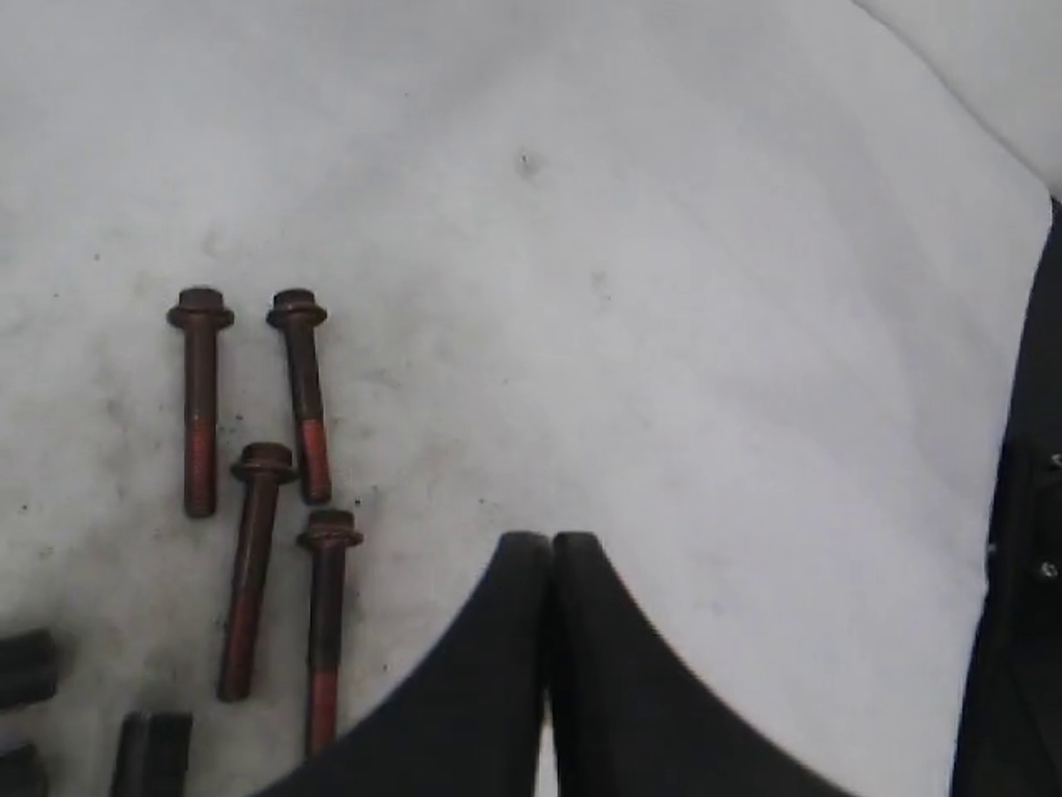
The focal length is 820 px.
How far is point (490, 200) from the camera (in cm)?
35.7
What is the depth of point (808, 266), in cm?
43.1
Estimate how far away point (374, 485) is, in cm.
27.9
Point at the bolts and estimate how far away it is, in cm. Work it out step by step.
Location: (199, 407)
Opposite edges: (200, 288), (200, 518)
Size in pixels = 518 - 288 = 230 px
Physical size: about 7.6 cm
Depth = focal length * physical size / size in pixels = 820 * 7.6 / 230 = 27.1 cm
